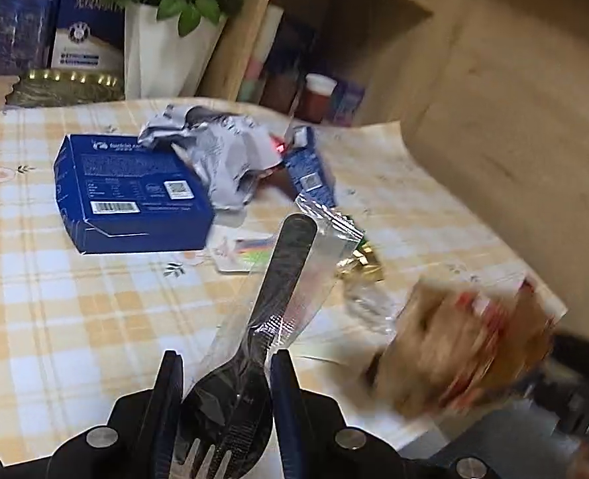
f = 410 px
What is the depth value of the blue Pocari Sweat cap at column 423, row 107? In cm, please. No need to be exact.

I can't spot any blue Pocari Sweat cap.

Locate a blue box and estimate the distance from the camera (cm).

column 131, row 194, 33 cm

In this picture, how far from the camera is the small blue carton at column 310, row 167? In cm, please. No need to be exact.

I'd estimate 47 cm.

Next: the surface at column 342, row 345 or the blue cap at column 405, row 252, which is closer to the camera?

I'd need a view that shows the blue cap, and this one doesn't.

